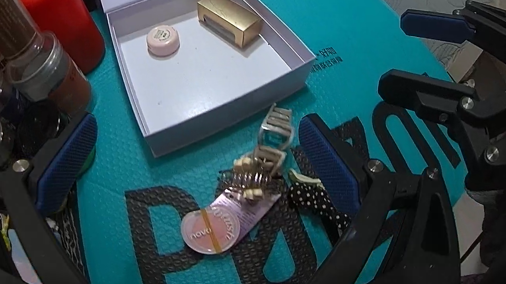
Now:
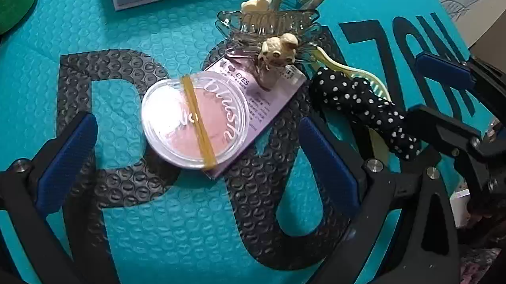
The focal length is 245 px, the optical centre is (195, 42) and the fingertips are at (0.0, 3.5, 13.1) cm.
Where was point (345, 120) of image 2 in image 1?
[312, 213]
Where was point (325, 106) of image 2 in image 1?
[298, 206]
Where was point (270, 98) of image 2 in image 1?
[255, 211]
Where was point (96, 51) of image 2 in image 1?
[148, 188]
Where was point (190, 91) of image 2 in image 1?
[205, 216]
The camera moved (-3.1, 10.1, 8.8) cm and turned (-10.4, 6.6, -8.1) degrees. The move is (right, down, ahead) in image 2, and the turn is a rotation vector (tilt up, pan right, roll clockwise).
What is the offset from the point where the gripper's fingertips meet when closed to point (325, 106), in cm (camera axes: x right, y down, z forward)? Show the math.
In image 1: (298, 206)
Lens distortion: too large to triangulate
Depth by eye ≈ 14.9 cm
Right of the camera ≈ 9.1 cm
Down from the camera ≈ 4.4 cm
Offset = (right, down, depth) − fingertips = (9.1, 4.4, 14.9) − (0.0, 3.5, 13.1) = (9.1, 0.9, 1.8) cm
Between the fingers? no
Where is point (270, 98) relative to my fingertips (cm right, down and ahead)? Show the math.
In image 1: (255, 211)
Lens distortion: too large to triangulate
Depth by eye ≈ 13.9 cm
Right of the camera ≈ 4.5 cm
Down from the camera ≈ 3.3 cm
Offset = (right, down, depth) − fingertips = (4.5, 3.3, 13.9) − (0.0, 3.5, 13.1) = (4.5, -0.2, 0.8) cm
Between the fingers? maybe
